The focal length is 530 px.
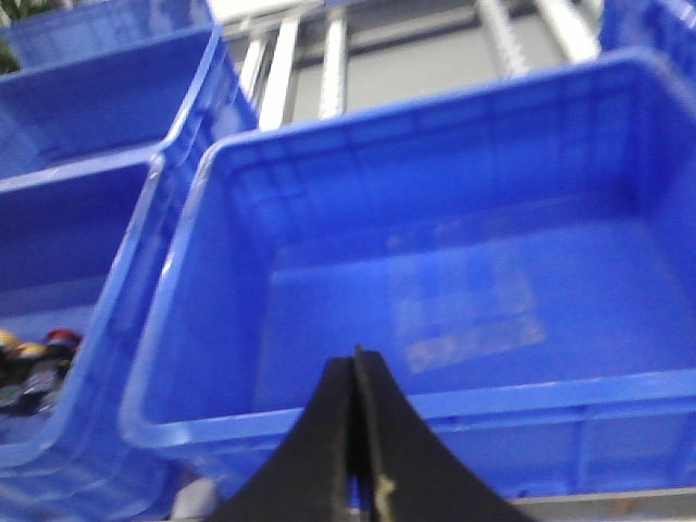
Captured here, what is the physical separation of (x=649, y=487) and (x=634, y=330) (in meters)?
0.138

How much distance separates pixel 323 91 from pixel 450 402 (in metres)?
0.726

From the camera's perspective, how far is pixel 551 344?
0.480 meters

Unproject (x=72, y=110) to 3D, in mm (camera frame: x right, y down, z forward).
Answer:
(-453, -230, 898)

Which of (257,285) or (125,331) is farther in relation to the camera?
(257,285)

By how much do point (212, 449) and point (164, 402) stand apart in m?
0.064

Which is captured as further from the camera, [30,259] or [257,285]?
[30,259]

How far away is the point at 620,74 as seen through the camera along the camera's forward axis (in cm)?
48.2

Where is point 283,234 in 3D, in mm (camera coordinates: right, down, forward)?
(-73, -17, 636)

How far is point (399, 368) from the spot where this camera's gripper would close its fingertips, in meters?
0.400

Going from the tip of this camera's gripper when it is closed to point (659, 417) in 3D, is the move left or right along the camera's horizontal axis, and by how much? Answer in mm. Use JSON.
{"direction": "right", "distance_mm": 171}

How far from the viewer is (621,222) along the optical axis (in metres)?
0.548

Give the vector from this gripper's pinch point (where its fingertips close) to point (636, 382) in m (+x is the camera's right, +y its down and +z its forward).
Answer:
(0.146, 0.036, 0.159)

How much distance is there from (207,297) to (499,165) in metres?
0.320

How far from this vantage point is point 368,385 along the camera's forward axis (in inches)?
3.79

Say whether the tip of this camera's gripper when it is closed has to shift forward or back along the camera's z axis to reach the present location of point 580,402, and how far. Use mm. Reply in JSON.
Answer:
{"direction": "forward", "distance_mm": 160}

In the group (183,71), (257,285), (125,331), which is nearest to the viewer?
(125,331)

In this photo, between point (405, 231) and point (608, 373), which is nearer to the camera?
point (608, 373)

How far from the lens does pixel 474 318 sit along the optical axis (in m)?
0.521

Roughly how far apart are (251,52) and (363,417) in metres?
1.113

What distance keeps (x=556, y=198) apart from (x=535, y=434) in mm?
335

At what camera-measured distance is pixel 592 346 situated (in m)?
0.467

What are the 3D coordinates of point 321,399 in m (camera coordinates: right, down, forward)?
(-0.004, 0.026, 0.092)

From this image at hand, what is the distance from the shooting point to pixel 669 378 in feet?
0.892

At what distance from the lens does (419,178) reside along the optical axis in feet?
1.867

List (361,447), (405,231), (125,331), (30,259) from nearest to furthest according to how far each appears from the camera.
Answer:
(361,447) < (125,331) < (405,231) < (30,259)

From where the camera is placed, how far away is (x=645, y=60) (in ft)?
1.522
